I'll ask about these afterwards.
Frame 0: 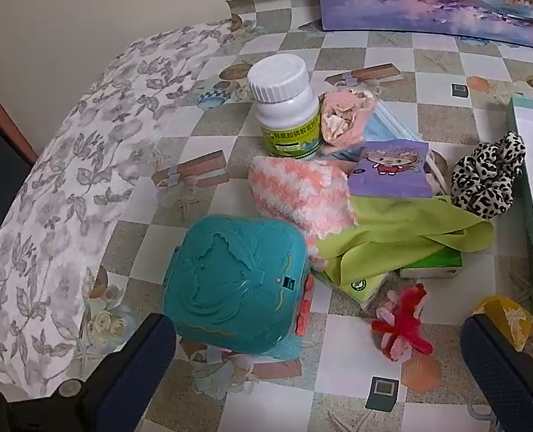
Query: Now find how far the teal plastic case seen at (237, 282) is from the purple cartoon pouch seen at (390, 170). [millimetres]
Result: 136 mm
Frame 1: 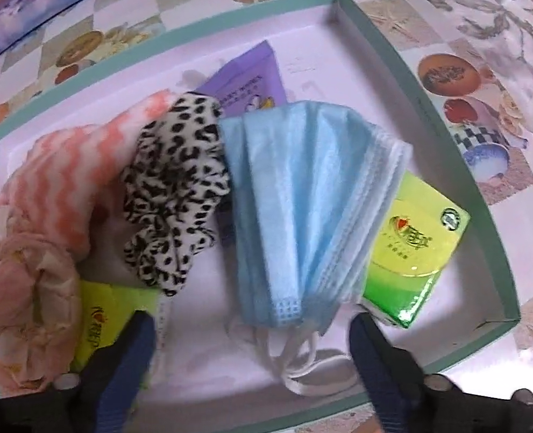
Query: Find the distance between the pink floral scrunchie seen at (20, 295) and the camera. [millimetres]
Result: 105 mm
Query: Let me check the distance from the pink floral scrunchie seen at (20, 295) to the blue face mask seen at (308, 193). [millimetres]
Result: 124 mm
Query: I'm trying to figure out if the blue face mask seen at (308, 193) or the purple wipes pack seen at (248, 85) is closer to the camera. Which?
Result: the blue face mask
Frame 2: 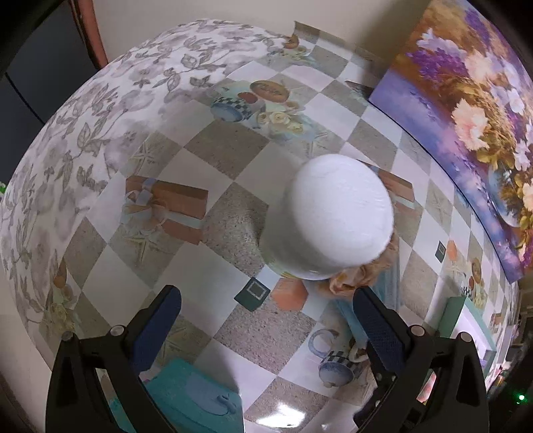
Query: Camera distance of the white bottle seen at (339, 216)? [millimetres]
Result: 76 mm
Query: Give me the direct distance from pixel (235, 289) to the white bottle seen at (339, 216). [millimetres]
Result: 115 mm
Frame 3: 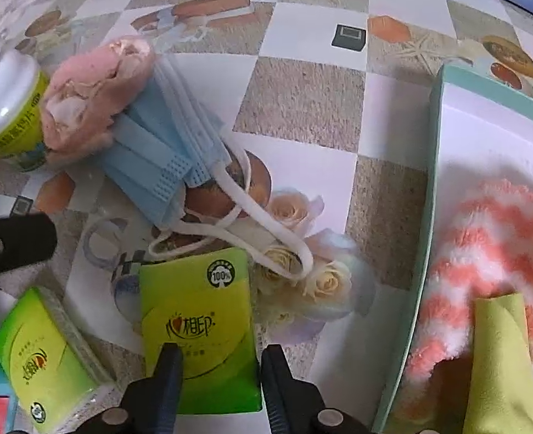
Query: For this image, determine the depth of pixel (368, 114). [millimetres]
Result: 175 mm
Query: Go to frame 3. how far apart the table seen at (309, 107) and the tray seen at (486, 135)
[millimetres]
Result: 105 mm
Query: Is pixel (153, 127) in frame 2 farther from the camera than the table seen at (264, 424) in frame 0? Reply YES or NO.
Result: NO
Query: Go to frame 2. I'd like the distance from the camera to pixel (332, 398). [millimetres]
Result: 144 mm
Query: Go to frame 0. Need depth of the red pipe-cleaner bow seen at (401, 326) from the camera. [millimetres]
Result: 215 mm
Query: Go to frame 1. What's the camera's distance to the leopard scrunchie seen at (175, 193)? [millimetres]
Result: 140 mm
